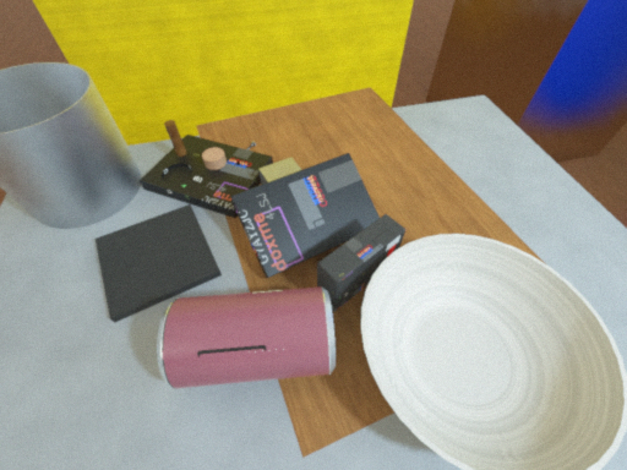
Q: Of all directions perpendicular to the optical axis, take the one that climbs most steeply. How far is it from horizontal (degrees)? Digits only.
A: 37
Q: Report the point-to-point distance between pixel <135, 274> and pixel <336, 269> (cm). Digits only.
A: 19.8
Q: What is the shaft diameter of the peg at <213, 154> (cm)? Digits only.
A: 2.6
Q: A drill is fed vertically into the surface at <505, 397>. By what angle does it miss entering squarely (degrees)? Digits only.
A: 9
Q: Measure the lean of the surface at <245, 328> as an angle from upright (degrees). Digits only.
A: 78
